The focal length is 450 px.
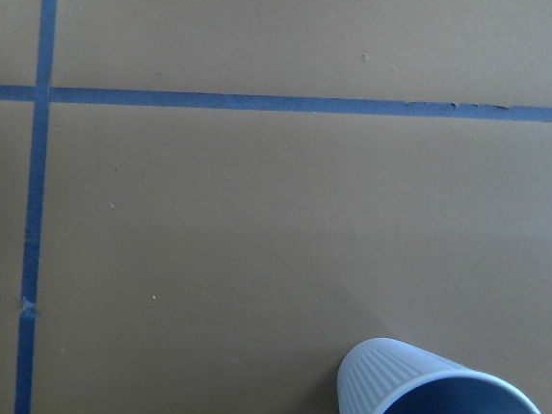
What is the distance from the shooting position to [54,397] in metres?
0.27

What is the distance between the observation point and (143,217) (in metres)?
0.28

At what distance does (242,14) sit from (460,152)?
0.17 m

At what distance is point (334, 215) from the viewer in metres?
0.29

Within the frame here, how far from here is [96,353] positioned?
0.909ft

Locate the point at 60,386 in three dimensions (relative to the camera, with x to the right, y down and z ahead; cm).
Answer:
(-13.3, 11.1, 27.5)

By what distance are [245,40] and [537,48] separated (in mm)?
196

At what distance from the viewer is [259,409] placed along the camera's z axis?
0.28 metres

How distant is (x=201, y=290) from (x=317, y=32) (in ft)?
0.60

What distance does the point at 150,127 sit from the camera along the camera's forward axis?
287 mm

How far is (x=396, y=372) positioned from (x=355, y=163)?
0.13 metres

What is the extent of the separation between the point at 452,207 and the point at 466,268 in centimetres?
4.0

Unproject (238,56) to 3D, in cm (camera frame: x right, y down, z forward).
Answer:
(-2.5, -9.9, 29.3)

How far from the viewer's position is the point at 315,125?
29.2cm

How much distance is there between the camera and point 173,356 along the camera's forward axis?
27.9 centimetres

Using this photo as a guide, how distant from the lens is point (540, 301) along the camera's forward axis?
29.2 cm

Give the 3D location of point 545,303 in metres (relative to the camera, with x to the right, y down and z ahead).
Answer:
(0.175, 0.063, 0.292)

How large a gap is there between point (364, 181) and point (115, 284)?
172mm
